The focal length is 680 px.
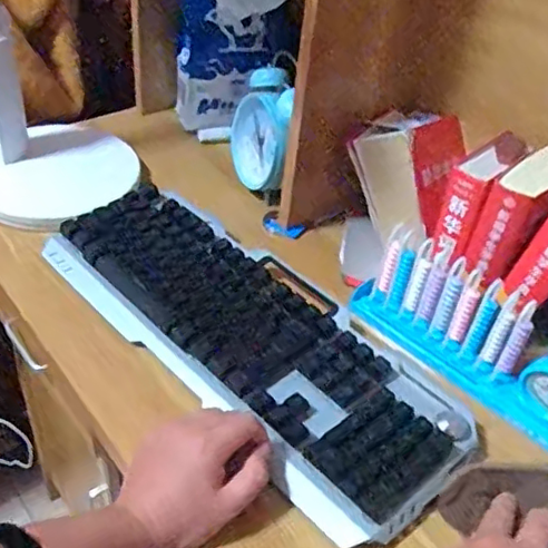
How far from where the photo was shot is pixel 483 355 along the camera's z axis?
1.972 feet

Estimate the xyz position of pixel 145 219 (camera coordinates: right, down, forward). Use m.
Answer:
(-0.131, -0.055, 0.684)

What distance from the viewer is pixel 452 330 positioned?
619 mm

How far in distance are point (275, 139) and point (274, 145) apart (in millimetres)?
11

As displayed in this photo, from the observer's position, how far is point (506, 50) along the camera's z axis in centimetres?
68.5

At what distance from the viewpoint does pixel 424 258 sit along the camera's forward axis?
2.022 feet

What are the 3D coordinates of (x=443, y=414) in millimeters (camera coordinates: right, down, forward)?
(136, 113, 543)

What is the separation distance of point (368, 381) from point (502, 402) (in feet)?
0.433

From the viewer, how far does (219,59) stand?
33.01 inches

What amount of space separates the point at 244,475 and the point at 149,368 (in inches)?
21.36

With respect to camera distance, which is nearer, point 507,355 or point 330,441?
point 330,441

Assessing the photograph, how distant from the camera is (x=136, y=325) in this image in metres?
0.603

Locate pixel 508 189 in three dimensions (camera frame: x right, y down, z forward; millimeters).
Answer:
(199, -71, 592)

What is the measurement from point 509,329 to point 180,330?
28.4 centimetres

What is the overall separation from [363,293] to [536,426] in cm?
19.7

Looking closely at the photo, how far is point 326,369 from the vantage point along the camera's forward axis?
0.563m

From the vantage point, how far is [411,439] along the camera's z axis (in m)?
0.517

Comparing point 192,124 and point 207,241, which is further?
point 192,124

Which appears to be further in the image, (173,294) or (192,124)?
(192,124)

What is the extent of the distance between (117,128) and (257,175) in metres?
0.243

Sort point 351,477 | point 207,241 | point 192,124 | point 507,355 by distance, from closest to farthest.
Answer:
point 351,477, point 507,355, point 207,241, point 192,124

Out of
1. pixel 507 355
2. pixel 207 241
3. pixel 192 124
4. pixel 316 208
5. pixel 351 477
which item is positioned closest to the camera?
pixel 351 477

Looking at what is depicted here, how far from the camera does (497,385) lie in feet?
1.961
